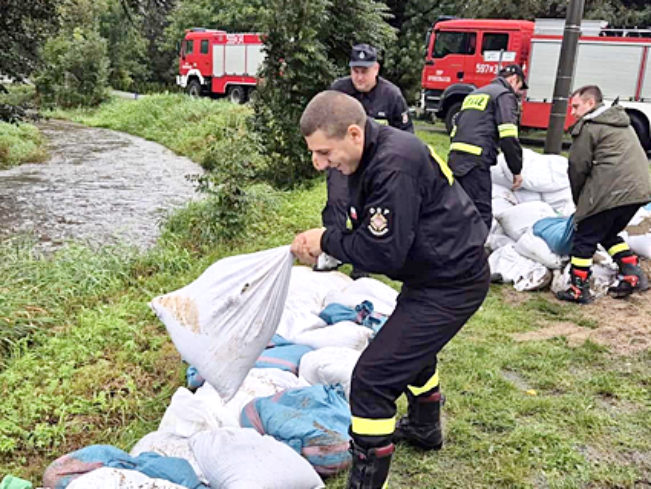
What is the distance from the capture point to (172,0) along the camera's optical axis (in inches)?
431

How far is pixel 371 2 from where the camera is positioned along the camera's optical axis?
32.0 feet

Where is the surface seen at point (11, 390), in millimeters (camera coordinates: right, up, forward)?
(-1529, -713, 3461)

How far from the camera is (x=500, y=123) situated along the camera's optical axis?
5.29 metres

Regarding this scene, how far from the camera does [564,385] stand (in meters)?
3.71

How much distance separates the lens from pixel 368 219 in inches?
91.0

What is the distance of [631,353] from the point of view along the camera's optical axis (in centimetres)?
418

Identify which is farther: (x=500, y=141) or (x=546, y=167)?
(x=546, y=167)

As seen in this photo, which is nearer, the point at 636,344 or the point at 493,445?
the point at 493,445

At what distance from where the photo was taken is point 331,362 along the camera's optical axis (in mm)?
3428

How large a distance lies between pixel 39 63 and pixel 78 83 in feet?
52.5

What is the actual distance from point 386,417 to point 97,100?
1072 inches

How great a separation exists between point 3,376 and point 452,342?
2512mm

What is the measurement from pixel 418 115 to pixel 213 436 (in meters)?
16.9

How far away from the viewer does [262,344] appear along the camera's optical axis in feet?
8.80

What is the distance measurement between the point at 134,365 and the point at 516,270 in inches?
123

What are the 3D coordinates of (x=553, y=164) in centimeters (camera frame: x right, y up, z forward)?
(213, 74, 641)

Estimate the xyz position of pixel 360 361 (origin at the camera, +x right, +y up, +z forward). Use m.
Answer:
(0.13, -0.42, 2.51)

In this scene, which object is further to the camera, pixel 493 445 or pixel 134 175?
pixel 134 175

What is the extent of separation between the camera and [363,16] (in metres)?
9.51

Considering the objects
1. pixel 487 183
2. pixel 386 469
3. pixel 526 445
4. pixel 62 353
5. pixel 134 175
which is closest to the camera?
pixel 386 469

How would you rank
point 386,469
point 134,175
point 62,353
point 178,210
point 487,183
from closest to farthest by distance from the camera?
point 386,469, point 62,353, point 487,183, point 178,210, point 134,175

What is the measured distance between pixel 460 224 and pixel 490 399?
1423 mm
